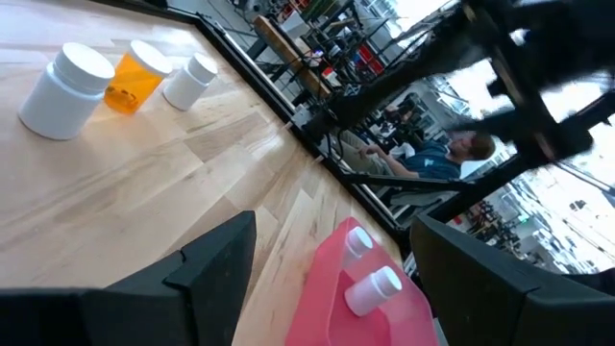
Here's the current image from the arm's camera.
Prompt: In mm, what is the displacement from the camera's optical center to the smooth white bottle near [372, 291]? Use the axes x right, y up, z backward.
Response: [82, -152, -405]

